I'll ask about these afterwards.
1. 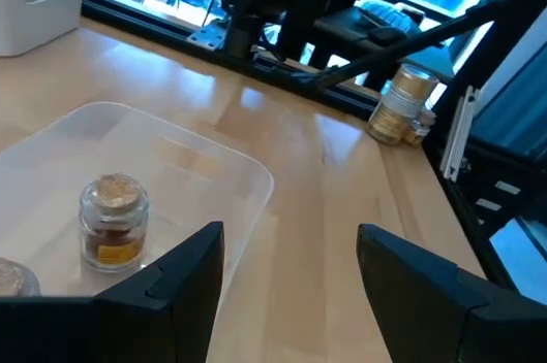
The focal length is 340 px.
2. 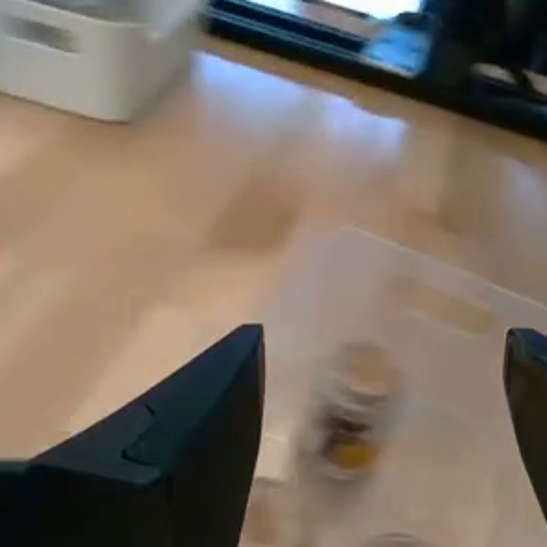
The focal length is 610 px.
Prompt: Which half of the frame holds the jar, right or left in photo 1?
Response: Left.

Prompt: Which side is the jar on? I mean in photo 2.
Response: Right.

